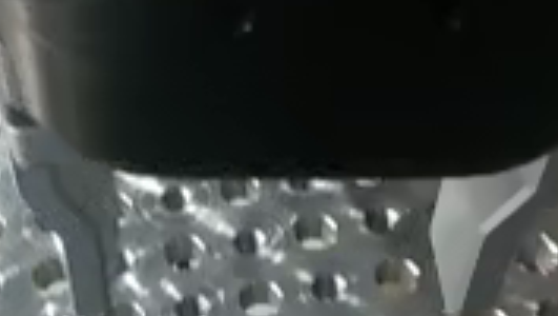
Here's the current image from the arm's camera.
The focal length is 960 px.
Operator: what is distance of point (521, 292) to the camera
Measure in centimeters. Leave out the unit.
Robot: 19.2
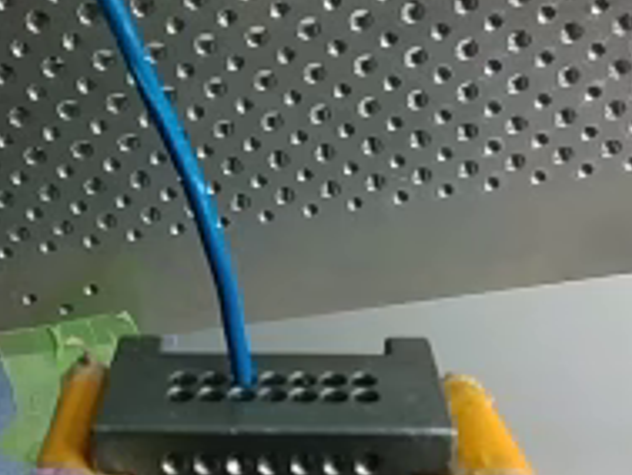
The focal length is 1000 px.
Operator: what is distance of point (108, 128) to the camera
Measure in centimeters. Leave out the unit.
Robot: 40.2
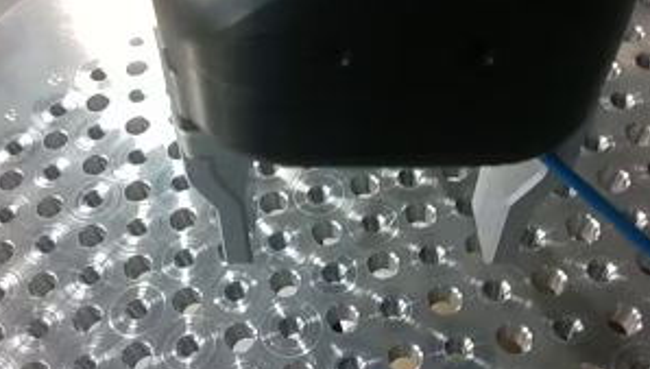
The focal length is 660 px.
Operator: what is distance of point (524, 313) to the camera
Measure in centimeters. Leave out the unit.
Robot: 17.3
